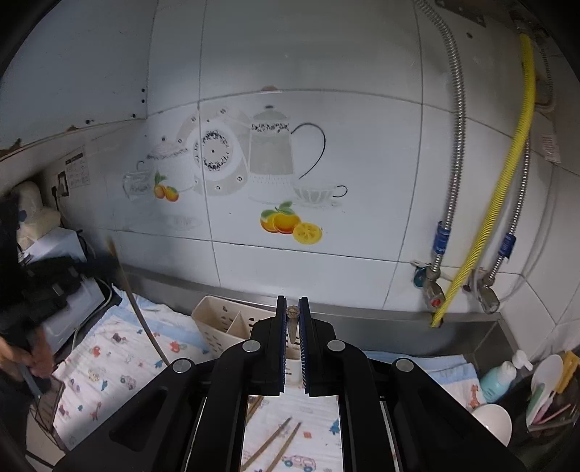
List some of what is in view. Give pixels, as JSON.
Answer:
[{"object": "white bowl", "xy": [493, 423]}, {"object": "cloth", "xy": [279, 445]}, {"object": "cream utensil holder", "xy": [221, 327]}]

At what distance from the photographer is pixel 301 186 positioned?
1.031 feet

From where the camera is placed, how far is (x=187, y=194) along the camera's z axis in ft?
1.18

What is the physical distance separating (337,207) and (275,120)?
154 millimetres

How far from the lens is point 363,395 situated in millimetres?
49

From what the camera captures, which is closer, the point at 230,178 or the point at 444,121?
the point at 444,121

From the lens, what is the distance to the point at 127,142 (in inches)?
12.90

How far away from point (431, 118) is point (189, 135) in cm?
36.8

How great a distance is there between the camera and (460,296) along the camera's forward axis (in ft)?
1.11

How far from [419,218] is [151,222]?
1.652 feet

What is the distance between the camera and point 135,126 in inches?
12.11

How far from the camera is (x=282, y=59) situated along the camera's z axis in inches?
8.90

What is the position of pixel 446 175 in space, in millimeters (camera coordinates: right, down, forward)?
(227, -104, 253)

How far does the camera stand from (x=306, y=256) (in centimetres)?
37.0

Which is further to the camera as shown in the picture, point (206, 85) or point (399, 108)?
point (206, 85)

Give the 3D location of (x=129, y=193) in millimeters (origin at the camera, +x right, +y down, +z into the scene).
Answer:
(-346, -117, 385)

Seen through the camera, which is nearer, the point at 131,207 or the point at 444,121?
the point at 444,121

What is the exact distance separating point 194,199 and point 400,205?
335 mm
